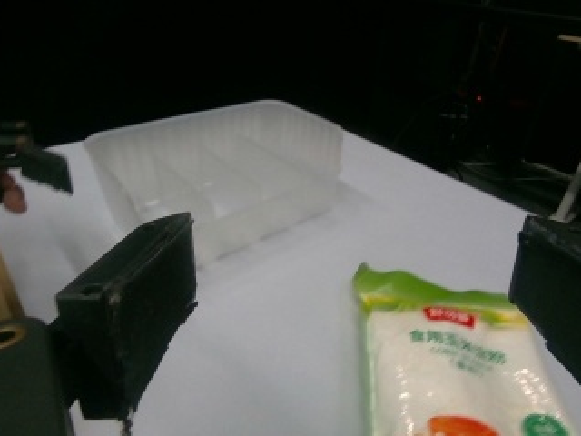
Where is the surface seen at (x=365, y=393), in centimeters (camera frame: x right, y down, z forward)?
(5.2, 12.2, 27.0)

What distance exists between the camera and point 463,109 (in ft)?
6.246

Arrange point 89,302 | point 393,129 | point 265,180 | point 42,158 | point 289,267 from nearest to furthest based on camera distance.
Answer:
point 89,302 < point 42,158 < point 289,267 < point 265,180 < point 393,129

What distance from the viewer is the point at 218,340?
30.5cm

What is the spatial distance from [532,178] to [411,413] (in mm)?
2093

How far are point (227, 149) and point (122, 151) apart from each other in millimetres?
123

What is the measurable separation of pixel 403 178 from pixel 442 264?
0.178m

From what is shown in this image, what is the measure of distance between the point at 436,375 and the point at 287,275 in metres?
0.163

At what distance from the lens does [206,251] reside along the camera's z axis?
0.364 meters

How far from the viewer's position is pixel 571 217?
63.71 inches

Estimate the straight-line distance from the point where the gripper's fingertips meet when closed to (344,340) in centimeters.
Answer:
21.7

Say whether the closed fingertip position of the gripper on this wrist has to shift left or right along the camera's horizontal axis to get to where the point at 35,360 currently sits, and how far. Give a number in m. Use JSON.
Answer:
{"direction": "left", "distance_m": 0.050}

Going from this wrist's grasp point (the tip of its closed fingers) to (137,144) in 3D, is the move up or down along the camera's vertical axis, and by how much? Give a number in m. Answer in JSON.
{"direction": "up", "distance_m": 0.083}

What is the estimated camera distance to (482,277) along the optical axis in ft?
1.225

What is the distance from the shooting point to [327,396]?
0.879 ft

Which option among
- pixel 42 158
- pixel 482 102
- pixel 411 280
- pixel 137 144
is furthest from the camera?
pixel 482 102

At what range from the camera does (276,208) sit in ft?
1.285

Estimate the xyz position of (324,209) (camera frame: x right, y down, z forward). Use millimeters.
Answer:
(39, -9, 453)

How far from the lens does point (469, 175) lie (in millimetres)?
1959

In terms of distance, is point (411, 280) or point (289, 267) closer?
point (411, 280)

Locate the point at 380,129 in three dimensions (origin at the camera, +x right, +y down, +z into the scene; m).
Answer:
(0.410, -0.400, 1.771)

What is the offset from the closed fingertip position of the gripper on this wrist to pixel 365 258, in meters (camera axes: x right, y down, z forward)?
(0.060, 0.035, 0.281)

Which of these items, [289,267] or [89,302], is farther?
[289,267]

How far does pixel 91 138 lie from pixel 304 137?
0.747 feet

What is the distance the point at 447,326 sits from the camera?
28.2cm

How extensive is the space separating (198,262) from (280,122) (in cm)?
22.0

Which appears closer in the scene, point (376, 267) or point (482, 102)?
point (376, 267)
